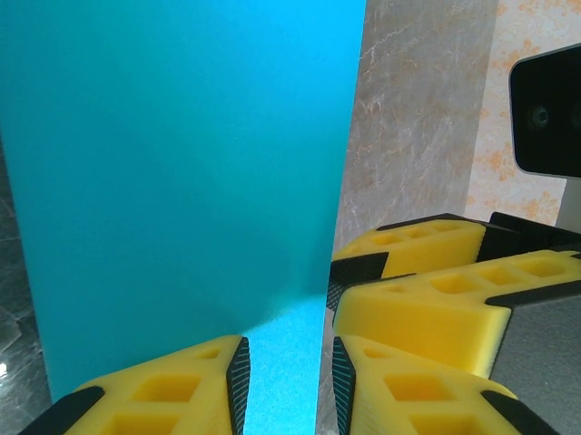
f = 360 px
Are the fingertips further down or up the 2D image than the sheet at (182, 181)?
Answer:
down
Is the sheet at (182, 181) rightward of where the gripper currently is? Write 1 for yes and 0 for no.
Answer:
0
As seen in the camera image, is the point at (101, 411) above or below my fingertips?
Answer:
below
